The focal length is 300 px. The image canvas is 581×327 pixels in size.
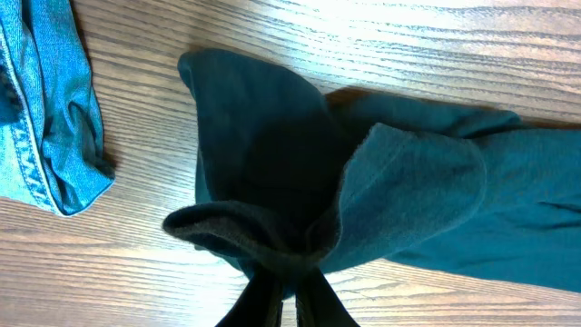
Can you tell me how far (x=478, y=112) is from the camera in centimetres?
22.1

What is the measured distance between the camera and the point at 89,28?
17.4 cm

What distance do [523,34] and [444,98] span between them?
63 millimetres

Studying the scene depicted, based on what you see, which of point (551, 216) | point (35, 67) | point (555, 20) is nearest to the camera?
point (35, 67)

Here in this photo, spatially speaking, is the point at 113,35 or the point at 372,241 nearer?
the point at 113,35

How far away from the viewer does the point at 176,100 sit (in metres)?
0.20

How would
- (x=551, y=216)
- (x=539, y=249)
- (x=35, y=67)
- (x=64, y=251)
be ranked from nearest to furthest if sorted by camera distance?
(x=35, y=67), (x=64, y=251), (x=551, y=216), (x=539, y=249)

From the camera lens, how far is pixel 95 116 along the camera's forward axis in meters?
0.19

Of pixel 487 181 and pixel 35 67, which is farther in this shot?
pixel 487 181

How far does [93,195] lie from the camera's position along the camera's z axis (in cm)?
20.1

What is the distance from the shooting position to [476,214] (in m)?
0.25

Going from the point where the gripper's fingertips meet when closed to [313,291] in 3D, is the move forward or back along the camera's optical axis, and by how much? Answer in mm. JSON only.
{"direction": "back", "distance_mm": 26}

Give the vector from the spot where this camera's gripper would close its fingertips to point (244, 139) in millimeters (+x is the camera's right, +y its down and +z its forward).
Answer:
(-32, -51, 113)

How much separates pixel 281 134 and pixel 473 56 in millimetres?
144

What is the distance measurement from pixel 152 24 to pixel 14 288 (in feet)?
0.87

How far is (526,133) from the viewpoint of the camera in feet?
0.75

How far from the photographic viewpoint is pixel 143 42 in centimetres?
18.0

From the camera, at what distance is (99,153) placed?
0.20 meters

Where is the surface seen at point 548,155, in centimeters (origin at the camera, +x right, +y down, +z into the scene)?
(20.9, -0.7, 23.7)

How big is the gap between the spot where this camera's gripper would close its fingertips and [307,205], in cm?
12.7

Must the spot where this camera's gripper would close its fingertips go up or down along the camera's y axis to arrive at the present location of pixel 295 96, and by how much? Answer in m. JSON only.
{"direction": "up", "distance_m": 0.079}

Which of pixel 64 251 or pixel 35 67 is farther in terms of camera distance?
pixel 64 251

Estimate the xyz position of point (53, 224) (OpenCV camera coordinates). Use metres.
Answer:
(-0.191, 0.049, 0.234)

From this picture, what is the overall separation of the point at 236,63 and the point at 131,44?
0.213ft

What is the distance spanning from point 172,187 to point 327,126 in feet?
0.42

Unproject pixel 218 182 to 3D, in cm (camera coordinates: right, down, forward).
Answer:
(-5.3, 1.3, 21.2)

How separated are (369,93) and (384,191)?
0.248ft
